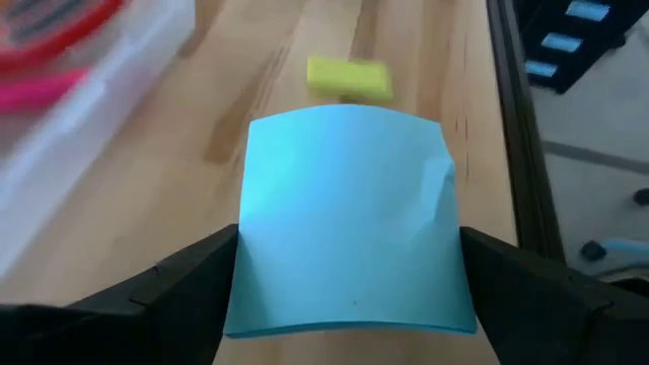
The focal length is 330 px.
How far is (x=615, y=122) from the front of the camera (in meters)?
1.567

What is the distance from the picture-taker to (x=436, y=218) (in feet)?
0.307

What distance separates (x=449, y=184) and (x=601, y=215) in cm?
157.3

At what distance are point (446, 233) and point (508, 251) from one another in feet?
0.053

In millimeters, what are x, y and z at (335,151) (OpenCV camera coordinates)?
(2, -10, 93)

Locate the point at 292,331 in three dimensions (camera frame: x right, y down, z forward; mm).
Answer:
(-9, 36, 82)

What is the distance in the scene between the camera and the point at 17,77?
14.4 centimetres

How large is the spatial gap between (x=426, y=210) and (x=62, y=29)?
171 mm

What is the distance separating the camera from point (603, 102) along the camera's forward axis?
1.631 meters

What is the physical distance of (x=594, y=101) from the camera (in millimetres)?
1626

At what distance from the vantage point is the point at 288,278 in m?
0.084

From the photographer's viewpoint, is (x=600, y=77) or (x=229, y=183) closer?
(x=229, y=183)

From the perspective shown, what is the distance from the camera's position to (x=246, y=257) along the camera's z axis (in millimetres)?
92

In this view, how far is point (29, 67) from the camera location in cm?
14.3

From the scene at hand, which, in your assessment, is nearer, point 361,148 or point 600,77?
point 361,148

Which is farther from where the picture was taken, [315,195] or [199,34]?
[199,34]

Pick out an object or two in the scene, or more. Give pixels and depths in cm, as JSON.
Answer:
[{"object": "light-blue notepad", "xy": [349, 223], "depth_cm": 8.7}]

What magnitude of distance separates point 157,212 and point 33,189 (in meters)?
0.042
